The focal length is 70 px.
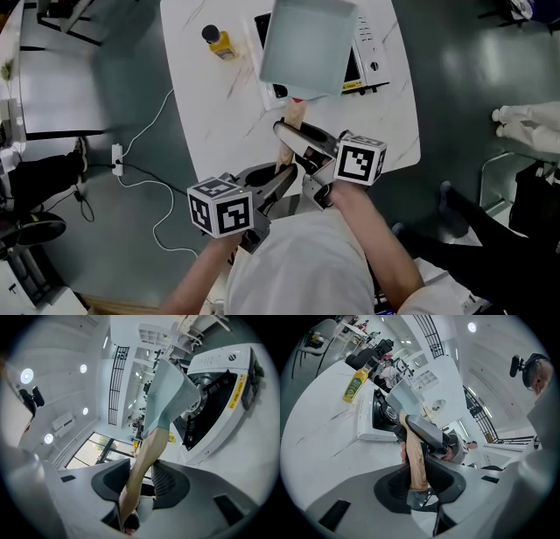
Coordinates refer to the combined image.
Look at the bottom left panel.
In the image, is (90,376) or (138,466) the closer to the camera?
(138,466)

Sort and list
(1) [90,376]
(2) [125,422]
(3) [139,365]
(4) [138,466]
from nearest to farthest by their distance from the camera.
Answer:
(4) [138,466] → (1) [90,376] → (3) [139,365] → (2) [125,422]

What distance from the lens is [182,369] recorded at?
39.22 inches

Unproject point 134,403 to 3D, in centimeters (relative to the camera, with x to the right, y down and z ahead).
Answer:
(-51.2, -203.5, 601.4)

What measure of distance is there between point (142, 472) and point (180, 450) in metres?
0.283

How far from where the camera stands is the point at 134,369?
11.643 ft

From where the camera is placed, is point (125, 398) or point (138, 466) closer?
point (138, 466)

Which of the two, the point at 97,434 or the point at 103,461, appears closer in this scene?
the point at 103,461

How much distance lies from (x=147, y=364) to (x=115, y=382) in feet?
7.687

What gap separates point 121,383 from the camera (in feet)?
12.587

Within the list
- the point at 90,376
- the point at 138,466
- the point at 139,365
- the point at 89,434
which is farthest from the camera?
the point at 89,434

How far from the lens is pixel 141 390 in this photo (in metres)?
5.239

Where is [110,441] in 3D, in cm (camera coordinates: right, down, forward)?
(-227.5, 120.1, 477.2)

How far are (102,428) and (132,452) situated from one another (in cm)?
320.2

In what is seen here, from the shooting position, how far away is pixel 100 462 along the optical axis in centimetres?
343.4

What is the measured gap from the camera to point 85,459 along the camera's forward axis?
10.340ft

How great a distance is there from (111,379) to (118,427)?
399.3cm

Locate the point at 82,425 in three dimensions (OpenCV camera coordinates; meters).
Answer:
(-4.427, -0.048, 4.140)

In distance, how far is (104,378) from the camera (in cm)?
368.2

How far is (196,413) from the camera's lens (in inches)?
5.98

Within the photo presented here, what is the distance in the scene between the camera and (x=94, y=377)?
3.416 m

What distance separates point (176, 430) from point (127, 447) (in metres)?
5.009

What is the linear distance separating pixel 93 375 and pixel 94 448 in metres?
5.085
